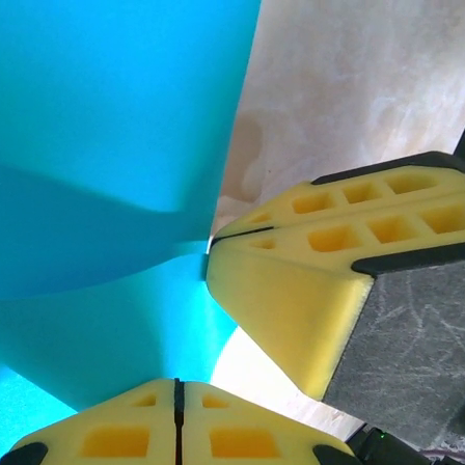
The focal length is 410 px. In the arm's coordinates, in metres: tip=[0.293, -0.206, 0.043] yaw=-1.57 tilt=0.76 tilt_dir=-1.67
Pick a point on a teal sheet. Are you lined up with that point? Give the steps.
Teal sheet: at (39, 142)
Going straight down, the gripper lands at: (123, 352)
Error right in the picture ≈ -0.011 m
Error up in the picture ≈ 0.056 m
Picture right, in the arm's axes = (cos(yaw), sin(yaw)) = (cos(-1.57), sin(-1.57)) = (0.001, -1.000)
Picture up, in the arm's axes = (-sin(yaw), cos(yaw)) = (1.000, 0.001)
Move = error right · picture right + error up · picture up = -0.011 · (0.001, -1.000) + 0.056 · (1.000, 0.001) = (0.056, 0.011) m
Goal = tip + move = (0.293, -0.206) + (0.056, 0.011) = (0.349, -0.195) m
Distance to move = √(0.056² + 0.011²) = 0.057 m
Lined up (within 0.02 m)? 0.057 ≥ 0.02, so no
